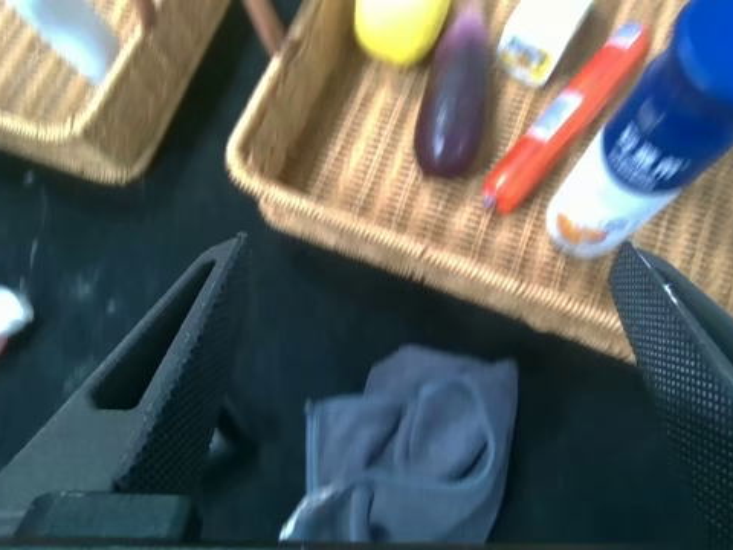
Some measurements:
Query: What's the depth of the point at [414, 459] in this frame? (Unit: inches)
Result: about 10.3 inches
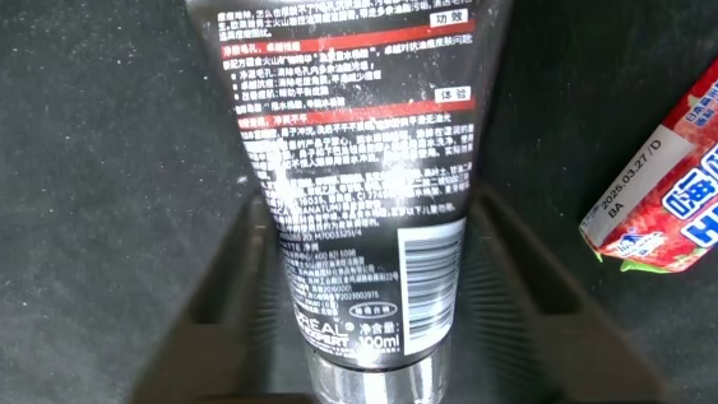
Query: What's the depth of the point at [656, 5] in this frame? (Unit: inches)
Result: about 4.1 inches
